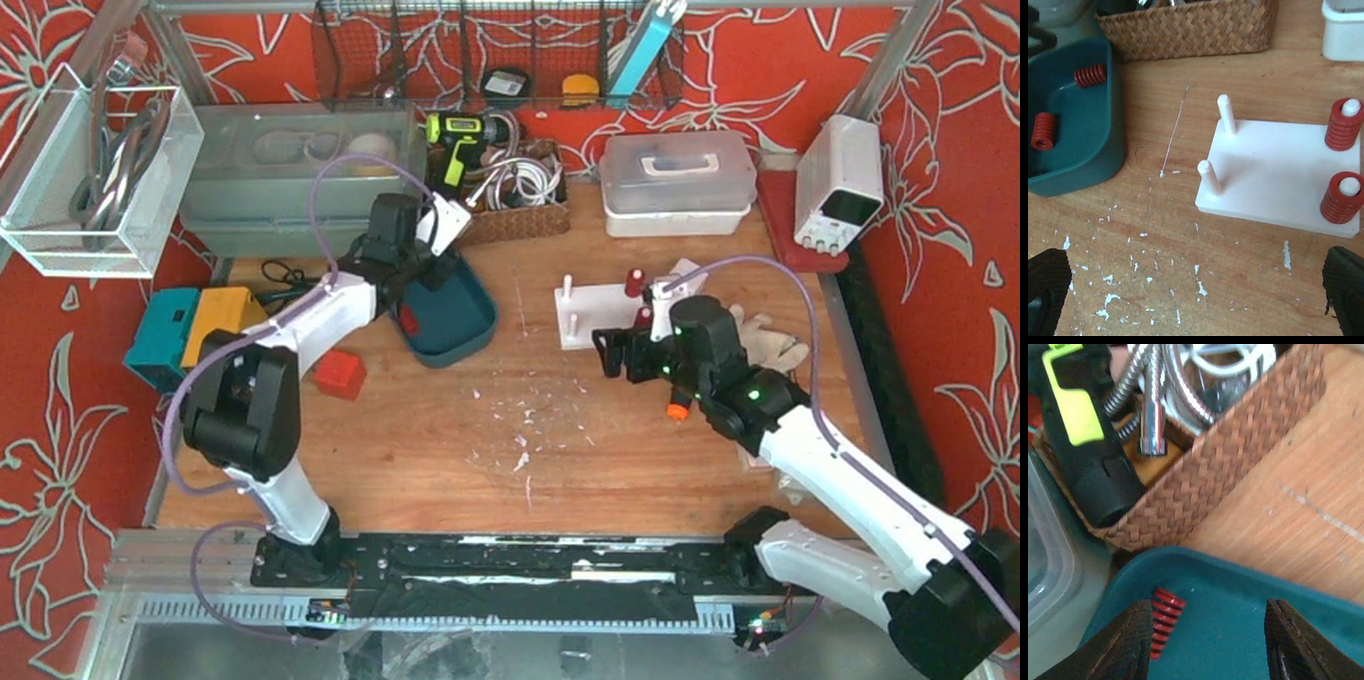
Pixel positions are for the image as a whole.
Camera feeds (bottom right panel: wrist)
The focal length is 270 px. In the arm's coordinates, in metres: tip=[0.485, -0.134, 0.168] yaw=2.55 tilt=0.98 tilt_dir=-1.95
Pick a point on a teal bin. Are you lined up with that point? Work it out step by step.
Teal bin: pixel (1256, 589)
Where the gripper would land if lowered straight down: (1263, 641)
Offset right in the image ≈ 0.003 m
Offset up in the image ≈ 0.031 m
Image right, in the arm's axes = (cos(yaw), sin(yaw)) = (cos(2.55), sin(2.55)) = (-0.830, 0.558)
Image up, in the arm's axes = (-sin(yaw), cos(yaw)) = (-0.558, -0.830)
Move = offset right × image right + offset up × image up = 0.003 × (-0.830, 0.558) + 0.031 × (-0.558, -0.830) = (-0.020, -0.024) m
New position = tip + move = (0.485, -0.134) + (-0.020, -0.024) = (0.465, -0.158) m
Length of the move = √((-0.020)² + (-0.024)²) = 0.031 m
Lined up (within 0.02 m)? 0.031 ≥ 0.02, so no
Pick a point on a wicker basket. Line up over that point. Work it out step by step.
Wicker basket: pixel (1214, 463)
Where the gripper would land if lowered straight down: (1263, 641)
Offset right in the image ≈ -0.018 m
Offset up in the image ≈ 0.131 m
Image right, in the arm's axes = (cos(yaw), sin(yaw)) = (cos(2.55), sin(2.55)) = (-0.830, 0.558)
Image up, in the arm's axes = (-sin(yaw), cos(yaw)) = (-0.558, -0.830)
Move = offset right × image right + offset up × image up = -0.018 × (-0.830, 0.558) + 0.131 × (-0.558, -0.830) = (-0.058, -0.119) m
New position = tip + move = (0.485, -0.134) + (-0.058, -0.119) = (0.427, -0.253) m
Length of the move = √((-0.058)² + (-0.119)²) = 0.132 m
Lined up to begin with (within 0.02 m)? 0.132 ≥ 0.02, so no
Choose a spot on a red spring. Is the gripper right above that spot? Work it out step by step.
Red spring: pixel (1164, 618)
Where the gripper would land if lowered straight down: (1263, 641)
Offset right in the image ≈ -0.075 m
Offset up in the image ≈ 0.017 m
Image right, in the arm's axes = (cos(yaw), sin(yaw)) = (cos(2.55), sin(2.55)) = (-0.830, 0.558)
Image up, in the arm's axes = (-sin(yaw), cos(yaw)) = (-0.558, -0.830)
Move = offset right × image right + offset up × image up = -0.075 × (-0.830, 0.558) + 0.017 × (-0.558, -0.830) = (0.053, -0.056) m
New position = tip + move = (0.485, -0.134) + (0.053, -0.056) = (0.538, -0.190) m
Length of the move = √(0.053² + (-0.056)²) = 0.077 m
Lined up (within 0.02 m)? 0.077 ≥ 0.02, so no
